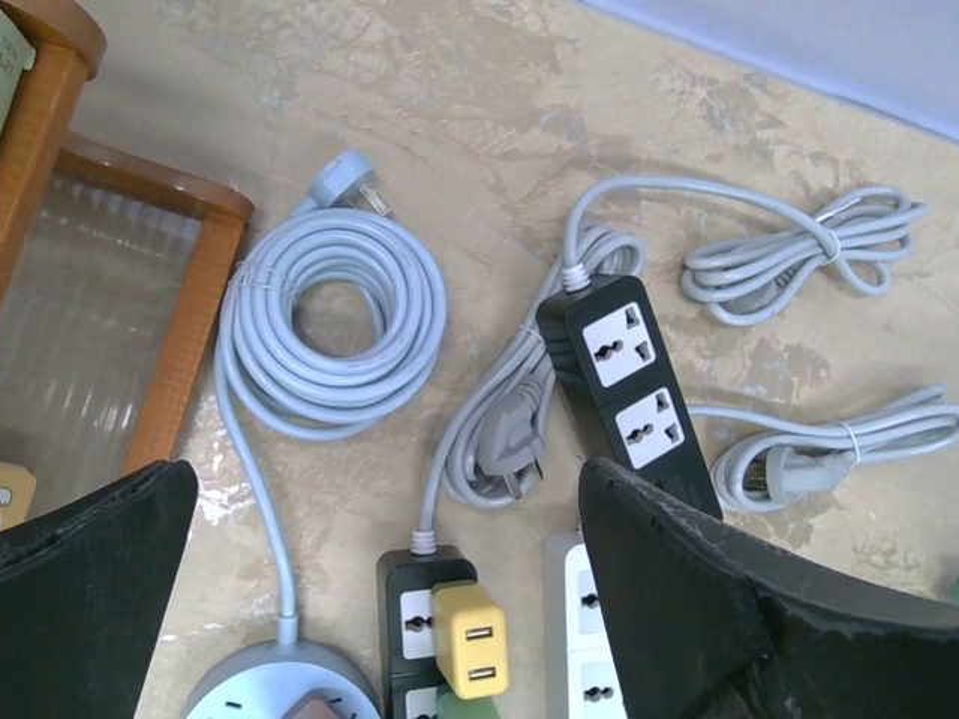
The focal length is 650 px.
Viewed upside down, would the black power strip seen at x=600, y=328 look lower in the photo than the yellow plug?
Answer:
yes
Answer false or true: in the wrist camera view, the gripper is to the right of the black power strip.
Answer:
false
